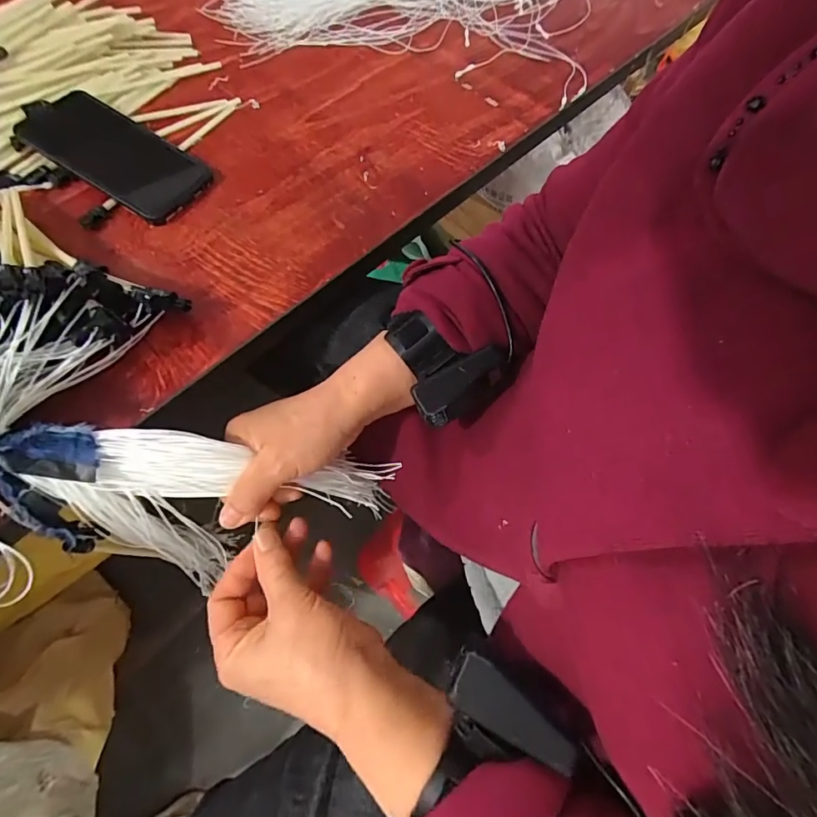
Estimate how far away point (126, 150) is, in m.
0.42
